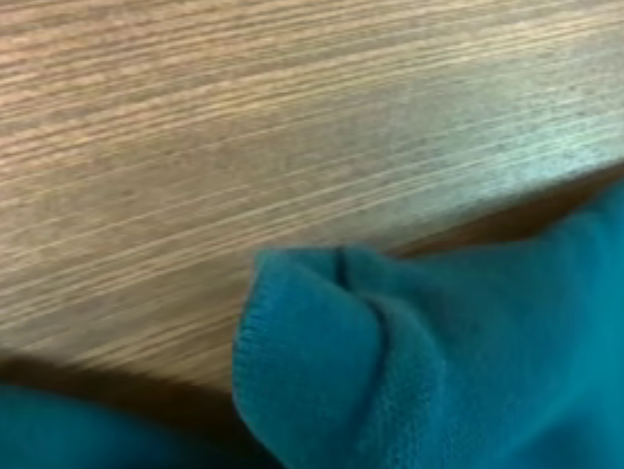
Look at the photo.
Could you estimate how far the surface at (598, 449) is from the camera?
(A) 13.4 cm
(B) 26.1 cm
B
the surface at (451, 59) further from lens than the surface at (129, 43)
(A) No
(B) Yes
B
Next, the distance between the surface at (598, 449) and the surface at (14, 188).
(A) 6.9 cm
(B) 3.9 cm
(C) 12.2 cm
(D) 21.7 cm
D
